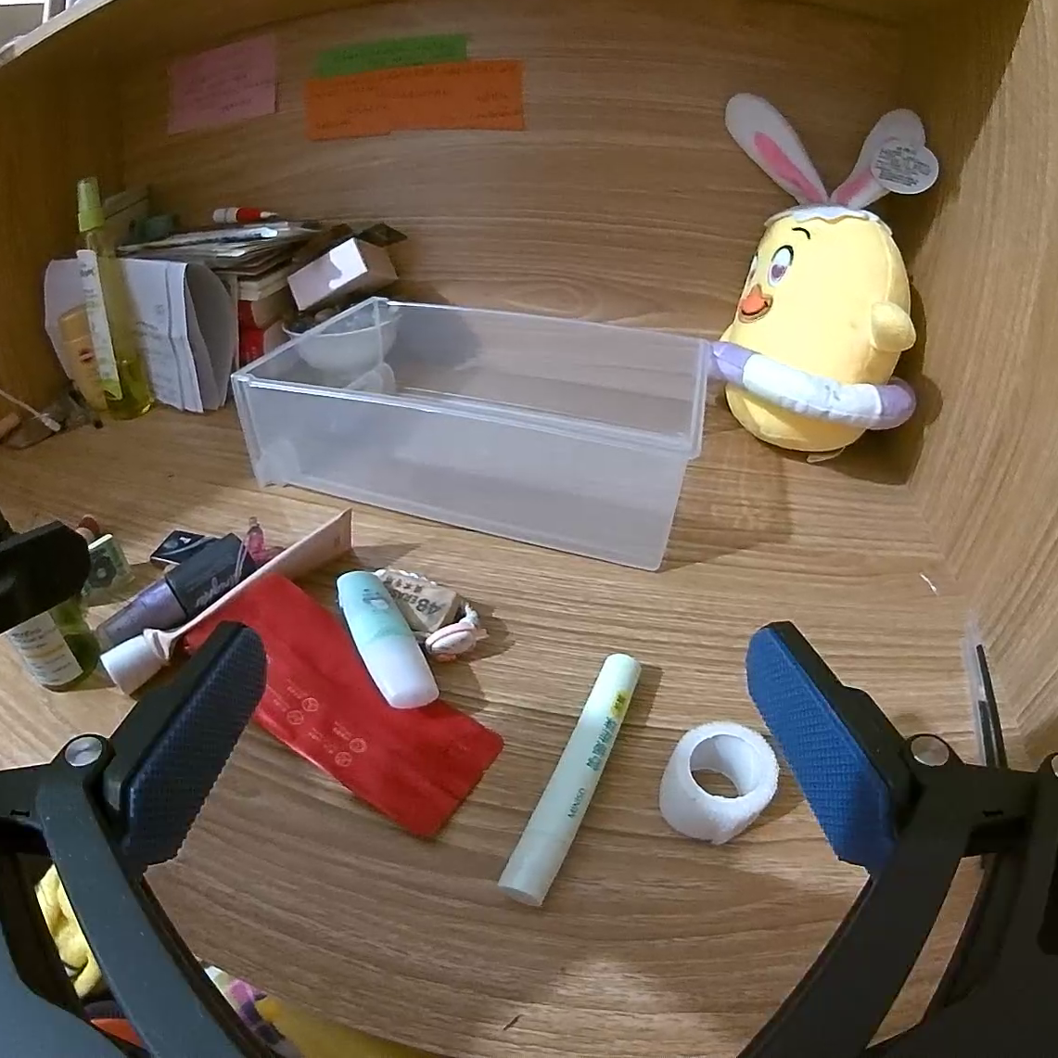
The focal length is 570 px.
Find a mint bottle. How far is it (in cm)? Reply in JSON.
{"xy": [389, 642], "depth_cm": 20.9}
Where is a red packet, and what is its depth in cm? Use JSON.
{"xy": [366, 725], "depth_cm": 19.0}
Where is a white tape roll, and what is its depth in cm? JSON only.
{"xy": [719, 771], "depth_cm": 18.0}
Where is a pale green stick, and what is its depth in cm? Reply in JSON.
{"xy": [584, 771], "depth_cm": 17.3}
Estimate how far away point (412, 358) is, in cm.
44.0
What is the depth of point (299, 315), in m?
0.46
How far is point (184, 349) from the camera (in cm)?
39.7
